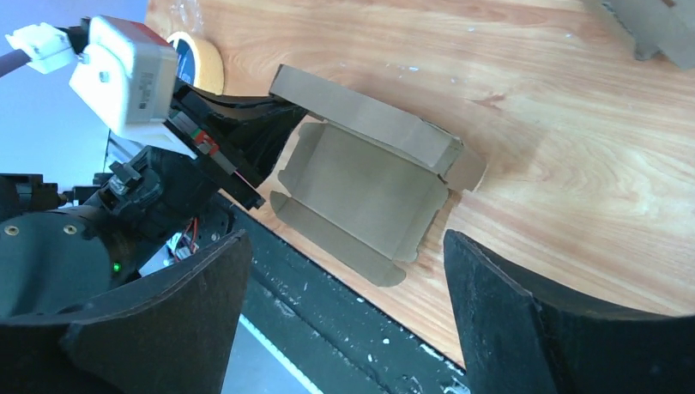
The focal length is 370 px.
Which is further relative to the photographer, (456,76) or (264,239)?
(264,239)

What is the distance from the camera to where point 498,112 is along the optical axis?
27.4cm

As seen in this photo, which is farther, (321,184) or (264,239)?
(264,239)

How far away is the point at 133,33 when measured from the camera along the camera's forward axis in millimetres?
174

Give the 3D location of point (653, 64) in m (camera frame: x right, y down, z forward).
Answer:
(0.184, -0.080, 0.220)

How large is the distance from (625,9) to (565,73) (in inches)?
1.80

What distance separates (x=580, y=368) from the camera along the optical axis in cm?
6.1

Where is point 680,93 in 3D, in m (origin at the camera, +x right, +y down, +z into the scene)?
(0.194, -0.060, 0.213)

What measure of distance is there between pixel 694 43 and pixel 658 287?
0.468 ft

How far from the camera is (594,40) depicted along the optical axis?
23.6 cm

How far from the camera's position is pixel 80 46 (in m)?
0.181

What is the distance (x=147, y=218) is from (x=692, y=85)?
339 millimetres

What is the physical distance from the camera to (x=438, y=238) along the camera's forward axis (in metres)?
0.306

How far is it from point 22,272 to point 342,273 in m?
0.252

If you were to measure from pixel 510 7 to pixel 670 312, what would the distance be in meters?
0.225

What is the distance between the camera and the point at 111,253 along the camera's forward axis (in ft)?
0.595

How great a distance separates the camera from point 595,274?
0.241 metres

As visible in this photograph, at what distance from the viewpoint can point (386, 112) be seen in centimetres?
23.1

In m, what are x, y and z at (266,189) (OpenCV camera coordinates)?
(-0.094, -0.009, 0.425)

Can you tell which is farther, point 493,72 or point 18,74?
point 18,74

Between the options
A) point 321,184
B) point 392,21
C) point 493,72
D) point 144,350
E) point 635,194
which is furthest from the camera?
point 321,184

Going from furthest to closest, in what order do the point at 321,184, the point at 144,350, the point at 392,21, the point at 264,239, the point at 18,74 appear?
the point at 18,74, the point at 264,239, the point at 321,184, the point at 392,21, the point at 144,350

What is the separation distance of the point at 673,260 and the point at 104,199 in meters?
0.352
